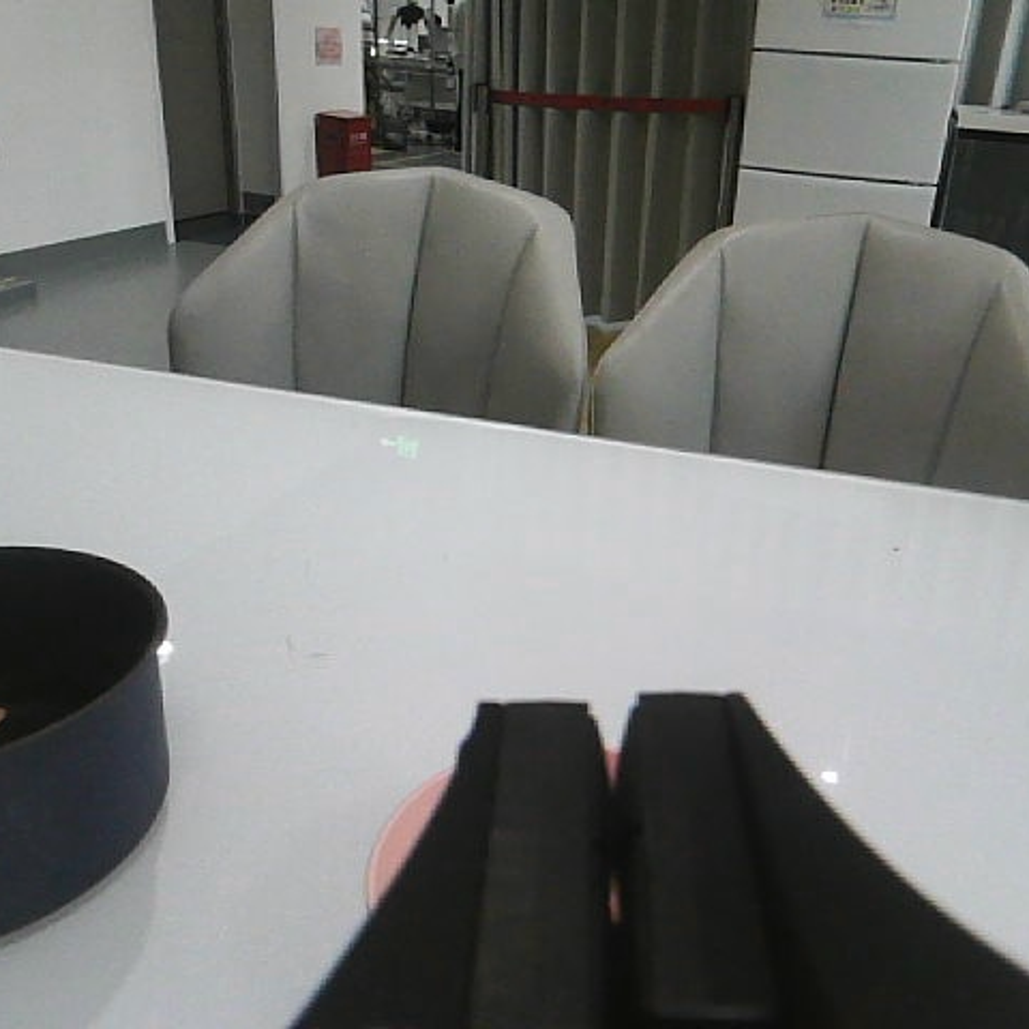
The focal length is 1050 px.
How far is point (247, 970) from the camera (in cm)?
38.8
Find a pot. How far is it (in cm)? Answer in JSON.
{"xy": [18, 815], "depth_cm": 36.9}
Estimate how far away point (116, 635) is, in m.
0.482
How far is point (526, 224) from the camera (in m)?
1.204
